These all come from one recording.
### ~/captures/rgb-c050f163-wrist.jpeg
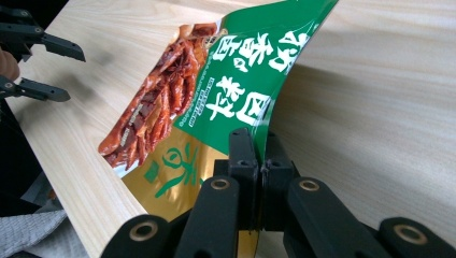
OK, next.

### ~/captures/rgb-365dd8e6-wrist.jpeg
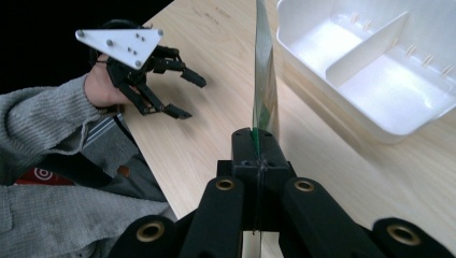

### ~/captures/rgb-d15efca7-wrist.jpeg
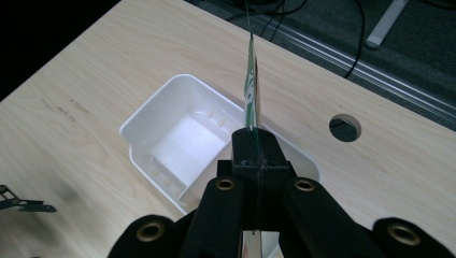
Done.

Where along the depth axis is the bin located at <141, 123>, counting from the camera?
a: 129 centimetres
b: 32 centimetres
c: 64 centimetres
b
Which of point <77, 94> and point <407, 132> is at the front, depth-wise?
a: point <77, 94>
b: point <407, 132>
b
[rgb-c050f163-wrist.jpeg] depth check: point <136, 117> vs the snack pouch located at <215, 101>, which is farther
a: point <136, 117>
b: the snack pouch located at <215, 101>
a
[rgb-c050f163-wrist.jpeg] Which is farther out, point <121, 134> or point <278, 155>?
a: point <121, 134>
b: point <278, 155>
a
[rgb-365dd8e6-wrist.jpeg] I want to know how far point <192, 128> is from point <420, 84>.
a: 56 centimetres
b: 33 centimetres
b
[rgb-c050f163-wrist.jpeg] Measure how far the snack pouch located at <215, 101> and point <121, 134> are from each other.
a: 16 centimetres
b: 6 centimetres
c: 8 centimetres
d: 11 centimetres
d
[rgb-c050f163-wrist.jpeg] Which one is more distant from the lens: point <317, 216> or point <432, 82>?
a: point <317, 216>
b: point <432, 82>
b
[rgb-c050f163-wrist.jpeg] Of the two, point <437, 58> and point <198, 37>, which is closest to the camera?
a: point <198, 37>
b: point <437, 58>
b
